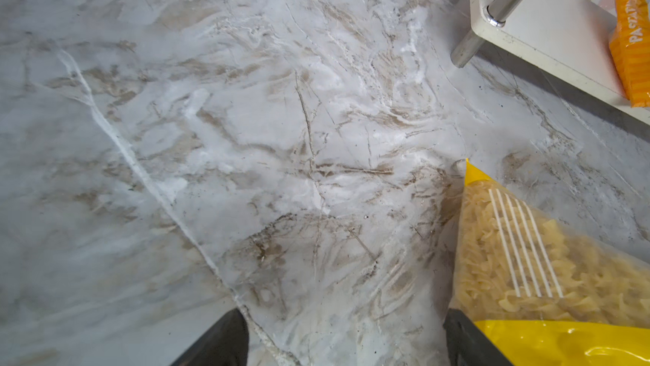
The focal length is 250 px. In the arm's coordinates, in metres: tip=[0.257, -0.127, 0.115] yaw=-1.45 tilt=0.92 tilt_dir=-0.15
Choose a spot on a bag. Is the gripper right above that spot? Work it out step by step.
Bag: pixel (597, 325)
Where the gripper would land: (302, 317)
Offset right in the picture ≈ 0.165 m
Offset up in the picture ≈ -0.005 m
Picture right, in the arm's axes = (cos(yaw), sin(yaw)) = (cos(-1.45), sin(-1.45)) = (0.121, -0.993)
Picture up, in the arm's axes = (-sin(yaw), cos(yaw)) = (0.993, 0.121)
Move = offset right × picture right + offset up × picture up = 0.165 × (0.121, -0.993) + (-0.005) × (0.993, 0.121) = (0.015, -0.164) m
Target = tip + move = (0.257, -0.127) + (0.015, -0.164) = (0.272, -0.291) m
Length of the move = √(0.015² + (-0.164)²) = 0.165 m
Lined up (within 0.02 m)? 0.165 ≥ 0.02, so no
